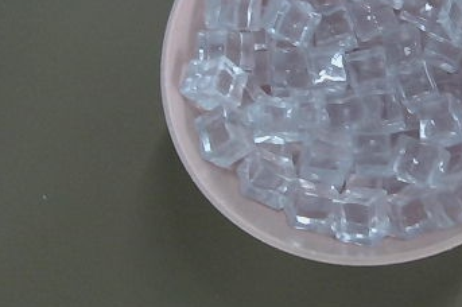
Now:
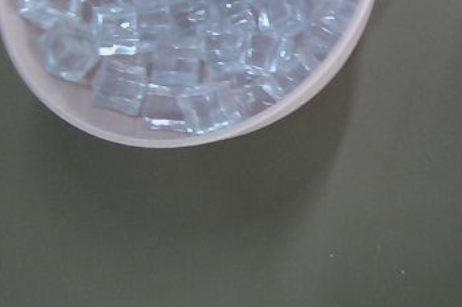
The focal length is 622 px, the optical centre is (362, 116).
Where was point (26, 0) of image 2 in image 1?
[188, 80]
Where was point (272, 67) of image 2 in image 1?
[429, 179]
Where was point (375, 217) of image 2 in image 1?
out of view
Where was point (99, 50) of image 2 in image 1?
[254, 139]
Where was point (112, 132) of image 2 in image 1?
[270, 234]
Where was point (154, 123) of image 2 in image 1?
[297, 221]
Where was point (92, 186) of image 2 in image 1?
[201, 264]
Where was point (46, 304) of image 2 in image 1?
out of view
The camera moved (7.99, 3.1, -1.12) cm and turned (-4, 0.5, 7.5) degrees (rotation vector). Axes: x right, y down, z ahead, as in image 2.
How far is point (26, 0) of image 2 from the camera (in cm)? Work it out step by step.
Same point in image 1: (188, 80)
Lens distortion: small
With the camera's turn undone = (188, 80) rotated by (4, -0.5, -7.5) degrees = (175, 60)
Parallax in x = 175 - 26 = 149 px
Pixels from centre = 175 - 362 = -187 px
Depth = (focal length * move right - pixels from centre * move ahead) / parallax = (622 * 7.99 - (-187) * (-1.12)) / 149 = (4969.78 - 209.44) / 149 = 4760.34 / 149 = 31.9 cm
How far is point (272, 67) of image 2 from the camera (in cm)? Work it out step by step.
Same point in image 1: (429, 179)
Lens distortion: small
With the camera's turn undone = (429, 179) rotated by (4, -0.5, -7.5) degrees = (428, 127)
Parallax in x = 428 - 272 = 156 px
Pixels from centre = 428 - 362 = 66 px
Depth = (focal length * move right - pixels from centre * move ahead) / parallax = (622 * 7.99 - 66 * (-1.12)) / 156 = (4969.78 - (-73.92)) / 156 = 5043.7 / 156 = 32.3 cm
